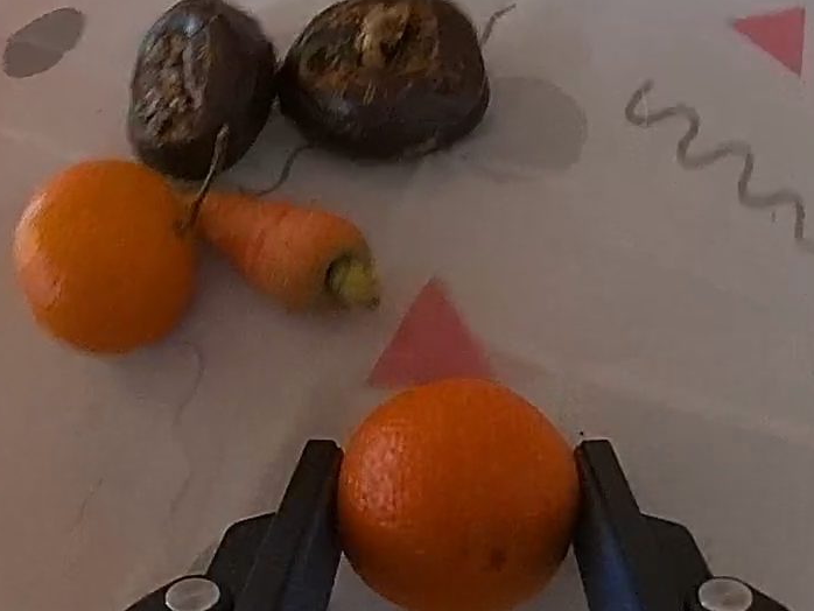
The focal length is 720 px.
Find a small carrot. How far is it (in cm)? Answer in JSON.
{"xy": [286, 251], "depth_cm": 13.3}
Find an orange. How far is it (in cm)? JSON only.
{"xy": [457, 499], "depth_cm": 9.6}
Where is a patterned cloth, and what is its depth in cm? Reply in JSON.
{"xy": [764, 202], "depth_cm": 15.1}
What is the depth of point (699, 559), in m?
0.084
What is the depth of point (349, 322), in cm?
14.6
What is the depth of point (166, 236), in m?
0.130
